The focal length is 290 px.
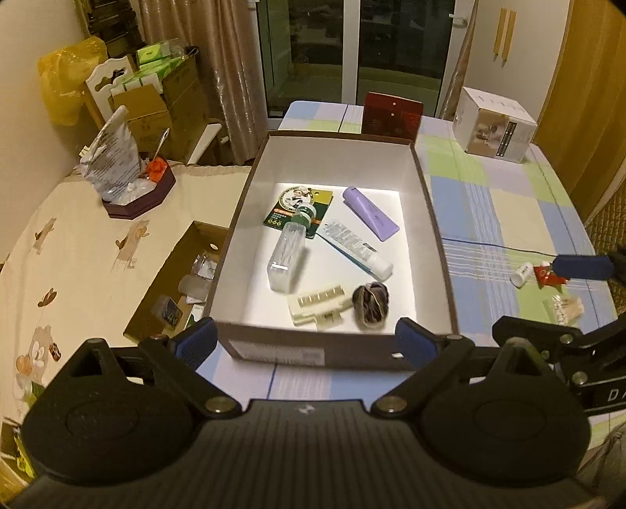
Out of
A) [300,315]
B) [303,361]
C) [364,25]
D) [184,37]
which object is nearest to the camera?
[303,361]

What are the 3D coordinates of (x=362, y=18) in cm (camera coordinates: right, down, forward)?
(28.9, -123.0, 119.2)

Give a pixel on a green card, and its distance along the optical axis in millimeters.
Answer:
[300, 199], 507 millimeters

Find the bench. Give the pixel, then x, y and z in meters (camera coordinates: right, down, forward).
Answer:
[488, 203], at (0.371, -0.090, 0.513)

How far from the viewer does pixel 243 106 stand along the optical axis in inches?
55.58

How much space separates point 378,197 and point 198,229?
1.455ft

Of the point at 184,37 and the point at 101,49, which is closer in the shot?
the point at 101,49

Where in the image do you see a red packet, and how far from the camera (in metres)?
(550, 275), 0.377 metres

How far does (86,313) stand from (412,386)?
925 millimetres

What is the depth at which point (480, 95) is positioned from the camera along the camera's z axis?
0.556m

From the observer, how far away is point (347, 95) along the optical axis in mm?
1516

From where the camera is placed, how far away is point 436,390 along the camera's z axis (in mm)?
65

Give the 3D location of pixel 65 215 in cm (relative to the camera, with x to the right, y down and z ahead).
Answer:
(-104.6, -13.4, 92.4)

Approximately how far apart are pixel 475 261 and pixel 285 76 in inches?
84.79

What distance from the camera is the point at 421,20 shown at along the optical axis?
1164 mm

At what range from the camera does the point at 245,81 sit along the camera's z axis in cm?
127.6

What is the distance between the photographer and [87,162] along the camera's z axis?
0.729m

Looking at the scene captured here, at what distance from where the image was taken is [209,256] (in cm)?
74.3

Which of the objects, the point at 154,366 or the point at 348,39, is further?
the point at 348,39

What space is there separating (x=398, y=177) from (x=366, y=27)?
1.340 m
